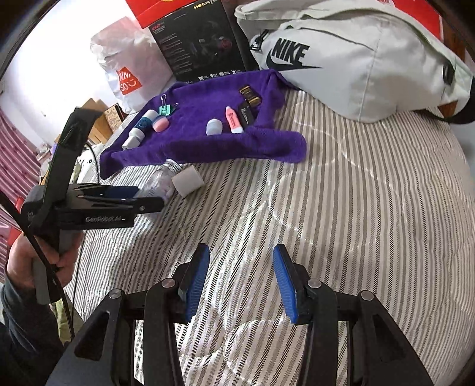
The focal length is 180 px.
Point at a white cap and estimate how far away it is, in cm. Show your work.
Location: (188, 180)
Opposite edges: (175, 188), (199, 174)
Apparent size = sqrt((199 - 175)^2 + (188 - 174)^2) = 28 px
Actual size ≈ 3.2 cm
Depth = focal length * actual size / apparent size = 180 * 3.2 / 28 = 20.6 cm
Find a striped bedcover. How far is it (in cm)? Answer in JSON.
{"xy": [376, 212], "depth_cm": 14.6}
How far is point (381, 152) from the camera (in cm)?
17.6
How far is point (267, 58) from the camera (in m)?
0.266
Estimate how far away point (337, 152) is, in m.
0.194
